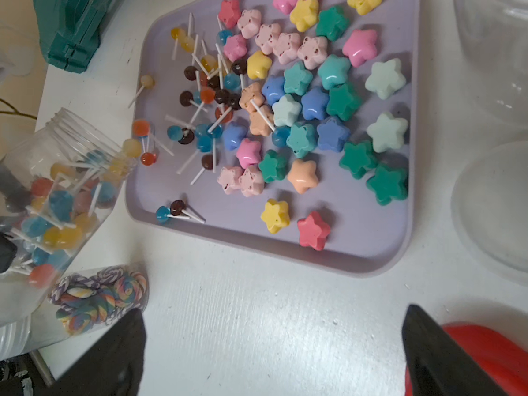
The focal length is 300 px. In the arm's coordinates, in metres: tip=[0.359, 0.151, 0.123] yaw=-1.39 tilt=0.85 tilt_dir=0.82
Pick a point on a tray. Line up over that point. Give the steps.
Tray: at (362, 237)
Where the gripper would land: (366, 275)
Error right in the picture ≈ -0.003 m
Error up in the picture ≈ 0.021 m
Picture right, in the arm's axes = (cos(yaw), sin(yaw)) = (cos(-1.39), sin(-1.39)) = (0.180, -0.984)
Picture up, in the arm's axes = (-sin(yaw), cos(yaw)) = (0.984, 0.180)
Move = error right × picture right + error up × picture up = -0.003 × (0.180, -0.984) + 0.021 × (0.984, 0.180) = (0.020, 0.007) m
Goal = tip + move = (0.359, 0.151) + (0.020, 0.007) = (0.379, 0.158) m
Length of the move = √(0.020² + 0.007²) = 0.021 m
Already lined up (within 0.02 m)? 0.021 ≥ 0.02, so no
